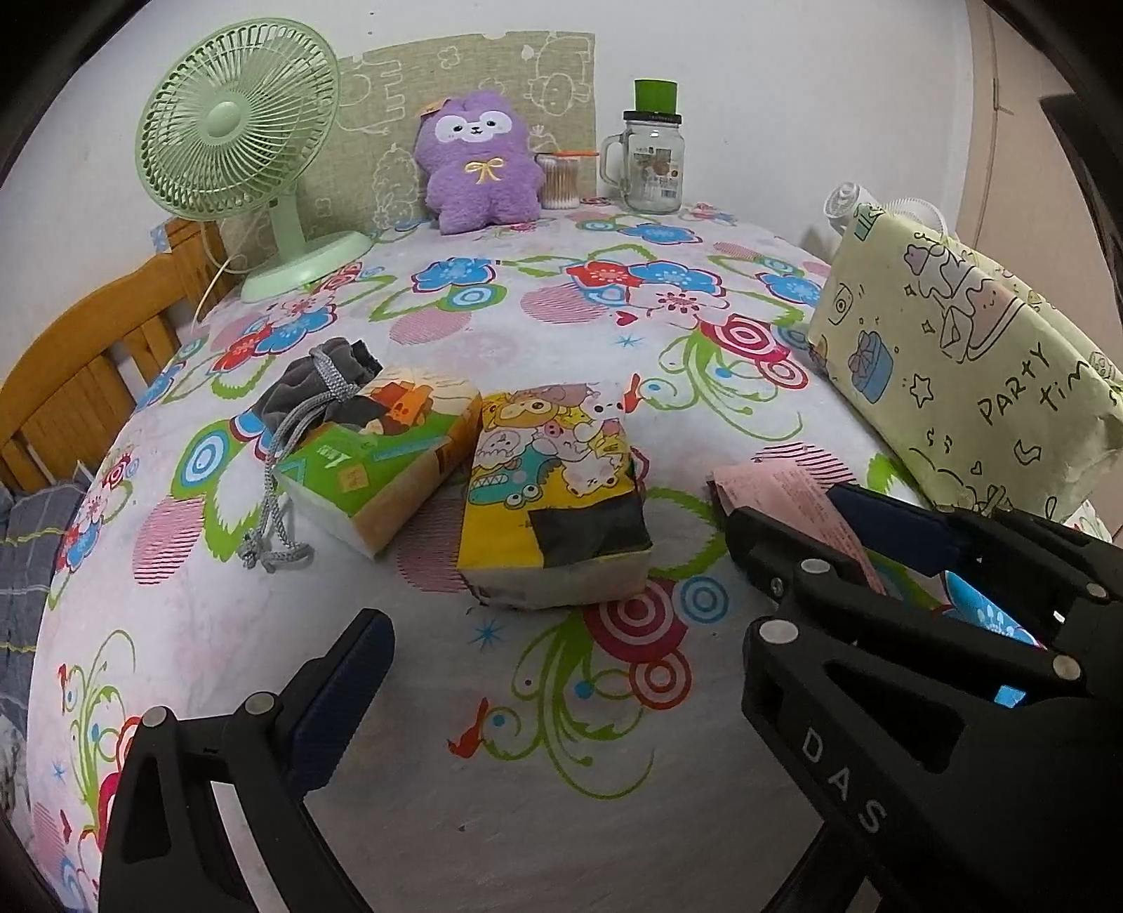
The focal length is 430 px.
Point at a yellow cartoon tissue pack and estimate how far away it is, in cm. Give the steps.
Location: (555, 492)
Endpoints: (467, 503), (638, 489)
Size in pixels = √((638 − 467)² + (503 − 489)²) = 172 px
Physical size ≈ 4.9 cm
Depth = focal length × physical size / size in pixels = 430 × 4.9 / 172 = 12.2 cm
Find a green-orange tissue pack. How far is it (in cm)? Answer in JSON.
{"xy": [380, 450], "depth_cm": 14.2}
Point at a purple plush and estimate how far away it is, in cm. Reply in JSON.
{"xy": [478, 162], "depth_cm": 37.7}
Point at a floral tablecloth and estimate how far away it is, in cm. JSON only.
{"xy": [562, 310], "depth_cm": 25.7}
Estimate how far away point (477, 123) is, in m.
0.368
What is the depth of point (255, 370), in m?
0.241
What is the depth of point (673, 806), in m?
0.085
